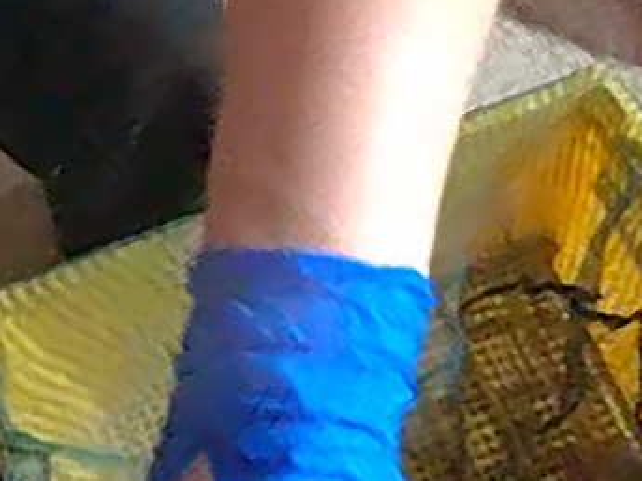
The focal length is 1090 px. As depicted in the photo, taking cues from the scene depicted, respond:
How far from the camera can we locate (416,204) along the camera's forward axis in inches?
11.82

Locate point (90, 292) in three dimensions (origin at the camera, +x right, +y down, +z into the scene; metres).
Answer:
(-0.182, 0.042, 0.908)

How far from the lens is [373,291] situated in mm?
282

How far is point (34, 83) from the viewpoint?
0.84m

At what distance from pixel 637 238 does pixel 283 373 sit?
2.537ft

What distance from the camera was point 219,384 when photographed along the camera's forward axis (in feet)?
0.93

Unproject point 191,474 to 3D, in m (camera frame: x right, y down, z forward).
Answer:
(-0.032, 0.059, 0.281)

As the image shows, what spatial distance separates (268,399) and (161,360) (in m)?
0.64

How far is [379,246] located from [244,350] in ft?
0.14

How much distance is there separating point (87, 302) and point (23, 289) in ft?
0.16

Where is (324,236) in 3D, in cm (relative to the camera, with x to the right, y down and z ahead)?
(0.1, -0.1, 28.4)

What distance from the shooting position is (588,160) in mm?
999

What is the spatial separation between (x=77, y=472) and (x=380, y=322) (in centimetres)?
62.8

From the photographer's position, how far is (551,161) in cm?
103.3

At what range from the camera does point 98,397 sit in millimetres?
881

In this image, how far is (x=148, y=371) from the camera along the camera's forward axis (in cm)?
89.8

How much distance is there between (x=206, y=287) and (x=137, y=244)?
0.63 meters

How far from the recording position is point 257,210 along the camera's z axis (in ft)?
0.96
